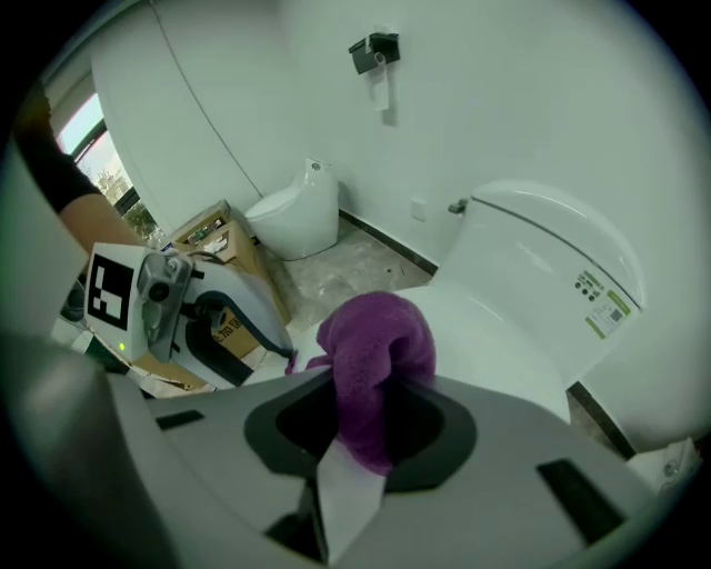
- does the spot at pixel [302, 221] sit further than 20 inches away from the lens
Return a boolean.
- true
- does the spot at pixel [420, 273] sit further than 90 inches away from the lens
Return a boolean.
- false
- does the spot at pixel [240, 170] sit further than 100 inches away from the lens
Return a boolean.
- false
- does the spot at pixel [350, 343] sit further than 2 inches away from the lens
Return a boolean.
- true
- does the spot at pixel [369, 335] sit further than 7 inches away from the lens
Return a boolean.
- false
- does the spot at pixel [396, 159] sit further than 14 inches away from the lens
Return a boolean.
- true
